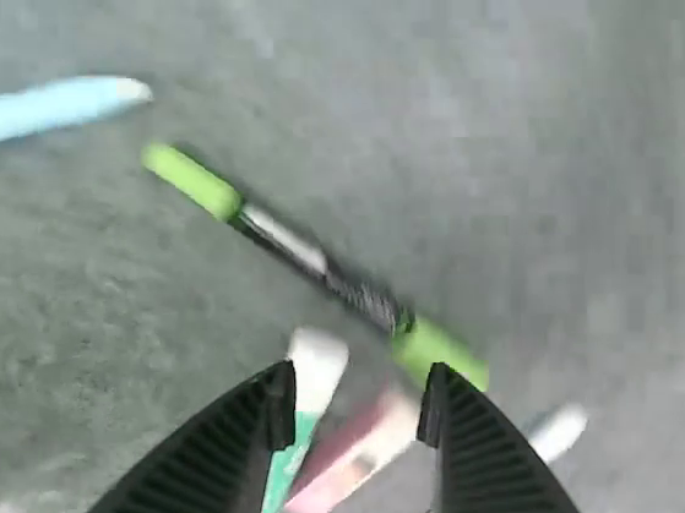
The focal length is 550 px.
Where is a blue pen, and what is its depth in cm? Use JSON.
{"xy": [27, 112], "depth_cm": 15.2}
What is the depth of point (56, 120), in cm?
15.4
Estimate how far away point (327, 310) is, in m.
0.199
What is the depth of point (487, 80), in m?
0.178
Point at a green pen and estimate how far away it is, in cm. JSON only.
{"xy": [306, 256], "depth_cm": 18.1}
